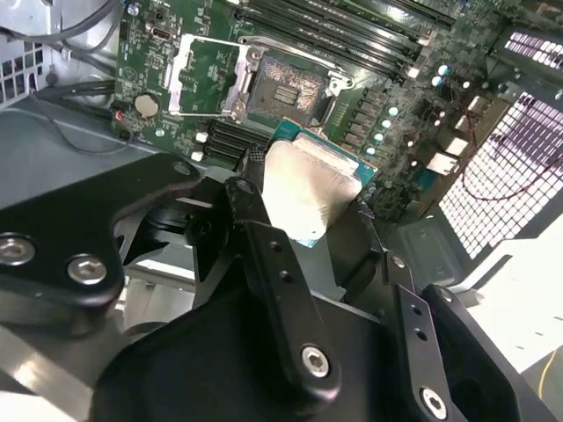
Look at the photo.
Prompt: How far into the scene is the spot at (219, 215), counting from the camera in inches?
Response: 4.3 inches

Prompt: Could you work out the distance between the spot at (273, 235) and the spot at (168, 326) in inches?
Response: 1.4 inches

Prompt: Give me the difference in range between the spot at (508, 133) and the spot at (168, 326), the first being farther. Report lengths in inches.
Response: 7.8 inches

Prompt: Estimate the distance between the camera and the spot at (325, 299). Report lengths in inches.
Response: 3.5 inches

Prompt: So how far away from us is the spot at (230, 225) in this picture in inches?
Response: 3.8 inches

Prompt: How far from the camera would you say the spot at (273, 235) is in inches?
Response: 3.6 inches

